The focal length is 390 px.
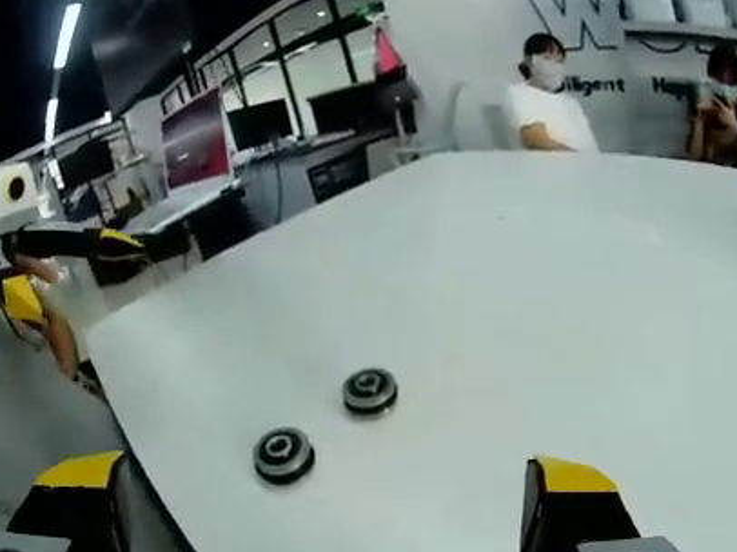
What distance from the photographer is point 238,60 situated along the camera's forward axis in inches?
164.03

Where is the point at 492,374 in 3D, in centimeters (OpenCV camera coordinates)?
(10.2, 7.9, 29.4)

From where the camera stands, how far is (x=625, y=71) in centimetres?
175.8

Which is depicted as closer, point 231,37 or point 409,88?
point 409,88

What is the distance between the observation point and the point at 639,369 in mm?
249

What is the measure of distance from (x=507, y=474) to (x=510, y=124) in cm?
137.2

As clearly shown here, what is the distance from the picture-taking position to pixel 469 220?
2.024ft

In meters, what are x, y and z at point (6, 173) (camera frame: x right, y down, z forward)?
(-0.308, -0.091, 0.211)

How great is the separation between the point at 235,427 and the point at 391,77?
2601 mm

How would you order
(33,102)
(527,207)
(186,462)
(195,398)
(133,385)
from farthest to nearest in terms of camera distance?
(33,102) → (527,207) → (133,385) → (195,398) → (186,462)

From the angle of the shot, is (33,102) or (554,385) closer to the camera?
(554,385)

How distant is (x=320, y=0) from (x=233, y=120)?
1.78 metres

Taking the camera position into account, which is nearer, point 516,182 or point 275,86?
point 516,182

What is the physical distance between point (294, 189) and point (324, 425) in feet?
7.21

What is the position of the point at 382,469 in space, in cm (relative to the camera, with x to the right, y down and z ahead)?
(1.2, 12.9, 23.4)

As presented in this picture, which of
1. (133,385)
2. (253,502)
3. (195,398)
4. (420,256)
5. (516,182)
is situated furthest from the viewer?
(516,182)

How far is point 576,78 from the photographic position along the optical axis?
2015 millimetres

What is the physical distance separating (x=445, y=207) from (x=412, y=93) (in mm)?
2060

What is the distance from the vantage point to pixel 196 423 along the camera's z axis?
301 mm

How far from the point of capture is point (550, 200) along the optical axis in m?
0.63

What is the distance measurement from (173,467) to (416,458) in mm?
193

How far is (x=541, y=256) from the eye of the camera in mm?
453

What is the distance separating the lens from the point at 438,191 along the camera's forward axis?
81.3 cm
